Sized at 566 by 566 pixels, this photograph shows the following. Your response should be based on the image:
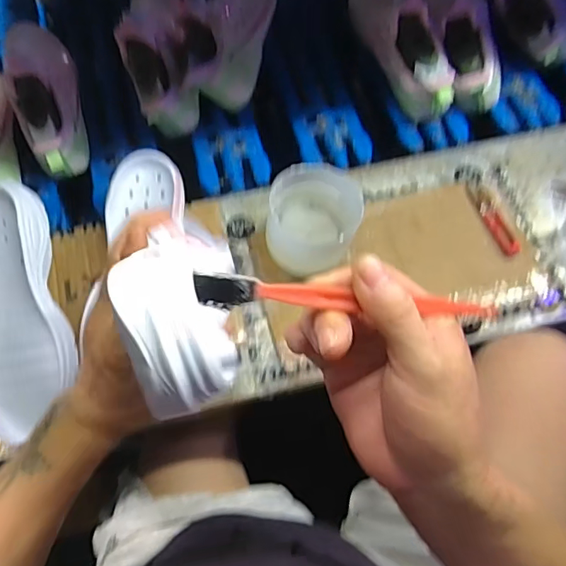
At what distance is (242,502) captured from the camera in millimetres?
570

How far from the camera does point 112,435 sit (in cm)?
35.4

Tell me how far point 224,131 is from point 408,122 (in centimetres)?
25.1

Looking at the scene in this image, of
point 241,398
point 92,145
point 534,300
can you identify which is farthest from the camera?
point 92,145

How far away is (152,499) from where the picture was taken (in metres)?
0.565

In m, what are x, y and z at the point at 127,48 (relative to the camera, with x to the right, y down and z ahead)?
(-0.196, -0.295, 0.595)

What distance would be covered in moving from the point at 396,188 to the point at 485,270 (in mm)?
139

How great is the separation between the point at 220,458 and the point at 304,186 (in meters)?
0.362

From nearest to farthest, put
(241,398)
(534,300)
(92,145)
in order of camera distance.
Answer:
(241,398)
(534,300)
(92,145)

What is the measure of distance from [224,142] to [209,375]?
484 mm

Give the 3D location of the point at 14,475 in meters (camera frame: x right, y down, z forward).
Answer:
(-0.188, 0.134, 0.333)

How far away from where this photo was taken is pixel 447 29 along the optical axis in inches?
25.46

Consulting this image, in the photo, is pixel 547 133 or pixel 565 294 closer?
pixel 565 294

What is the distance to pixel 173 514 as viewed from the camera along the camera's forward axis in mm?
536

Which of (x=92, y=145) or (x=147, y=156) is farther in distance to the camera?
(x=92, y=145)

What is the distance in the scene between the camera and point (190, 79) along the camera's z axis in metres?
0.602

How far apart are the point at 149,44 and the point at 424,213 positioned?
1.313 feet

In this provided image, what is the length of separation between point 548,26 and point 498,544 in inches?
27.00

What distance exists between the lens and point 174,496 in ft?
1.860

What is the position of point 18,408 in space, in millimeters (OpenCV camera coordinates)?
(-252, 120, 452)

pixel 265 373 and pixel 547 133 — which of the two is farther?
pixel 547 133

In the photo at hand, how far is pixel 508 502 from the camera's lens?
25.8 cm

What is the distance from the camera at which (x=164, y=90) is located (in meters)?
0.600
